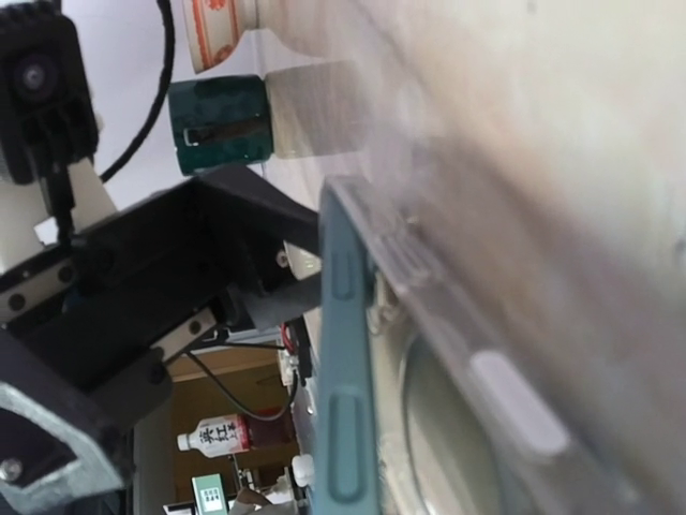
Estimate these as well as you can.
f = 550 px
Q: Please tell me the depth of the point at <213, 138> as seen from the camera. [cm]
A: I'd say 44.8 centimeters.
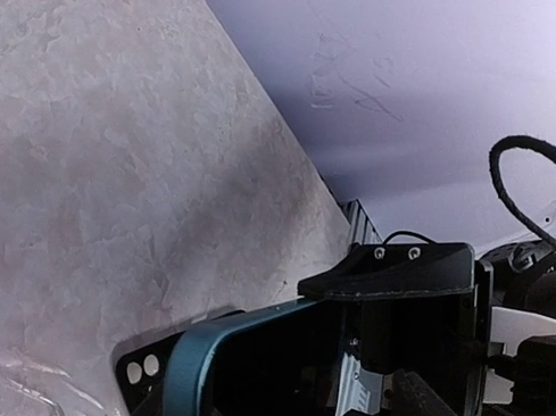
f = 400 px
Q: Please tell me the depth of the point at <370, 77> as seen from the camera. [cm]
A: I'd say 61.6 centimeters.
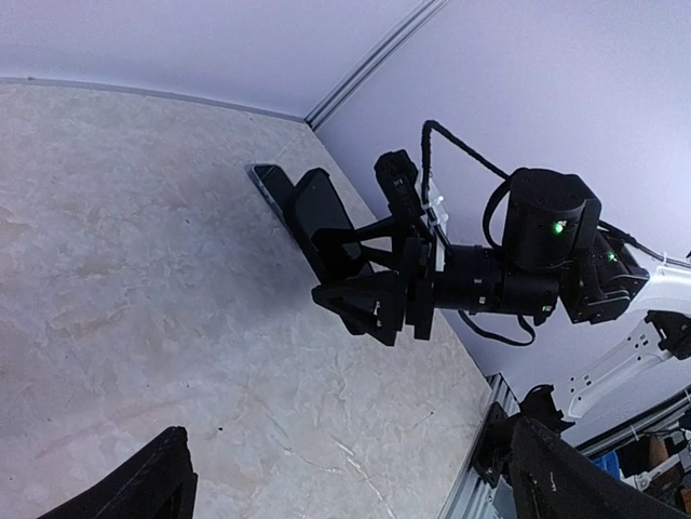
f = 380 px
Q: Please tell me the depth of the point at <240, 486> as seen from the camera. [cm]
A: I'd say 27.1 centimeters.
